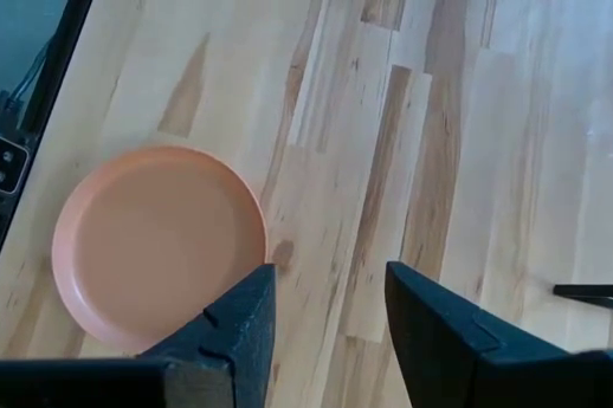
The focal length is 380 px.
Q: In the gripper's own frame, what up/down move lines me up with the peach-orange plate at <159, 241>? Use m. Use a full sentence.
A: The up/down offset of the peach-orange plate at <159, 241> from the tool axis, in gripper coordinates, is 0.094 m down.
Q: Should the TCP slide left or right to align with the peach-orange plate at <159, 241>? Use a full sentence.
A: To grasp the peach-orange plate at <159, 241>, the jaws have to slide left.
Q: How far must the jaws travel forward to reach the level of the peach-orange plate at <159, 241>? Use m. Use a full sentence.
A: The axial distance from the jaws to the peach-orange plate at <159, 241> is 0.229 m.
